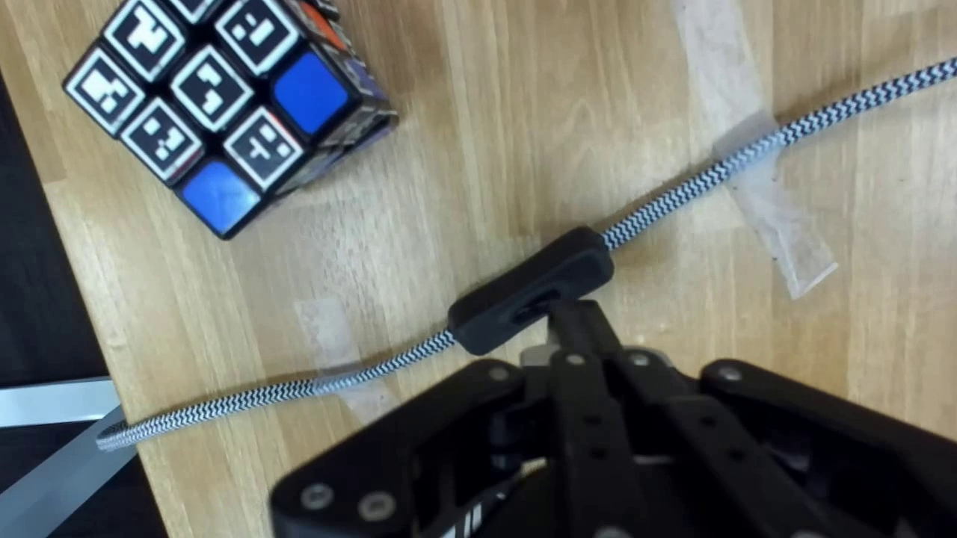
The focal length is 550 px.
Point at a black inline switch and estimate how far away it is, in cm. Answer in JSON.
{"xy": [570, 267], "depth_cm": 17.6}
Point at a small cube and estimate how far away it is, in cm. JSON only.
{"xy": [227, 84], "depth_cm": 12.9}
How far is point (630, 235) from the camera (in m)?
0.18
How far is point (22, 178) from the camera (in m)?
0.94
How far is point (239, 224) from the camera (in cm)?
14.1
